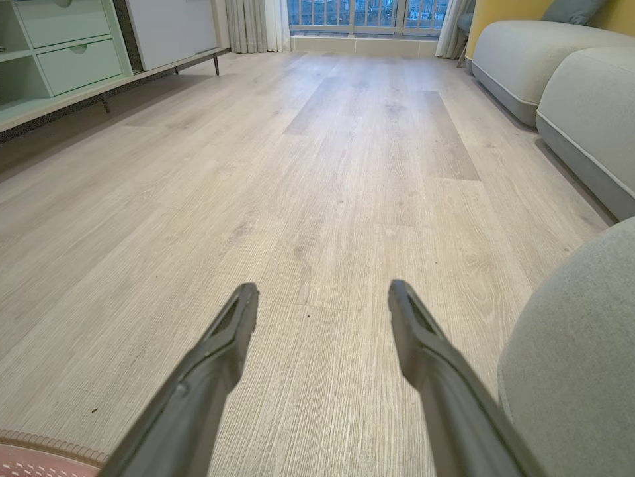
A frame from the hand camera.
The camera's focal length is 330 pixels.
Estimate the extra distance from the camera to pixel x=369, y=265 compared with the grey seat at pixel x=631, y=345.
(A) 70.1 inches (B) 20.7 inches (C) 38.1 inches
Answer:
B
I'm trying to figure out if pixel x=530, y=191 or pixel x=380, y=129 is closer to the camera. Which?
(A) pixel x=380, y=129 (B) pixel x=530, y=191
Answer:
B
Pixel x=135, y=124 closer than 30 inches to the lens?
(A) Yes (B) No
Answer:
B
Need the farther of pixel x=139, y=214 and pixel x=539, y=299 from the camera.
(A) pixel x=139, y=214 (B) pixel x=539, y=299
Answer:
A
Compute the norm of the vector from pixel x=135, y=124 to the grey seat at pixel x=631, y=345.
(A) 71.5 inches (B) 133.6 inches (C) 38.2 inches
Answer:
A
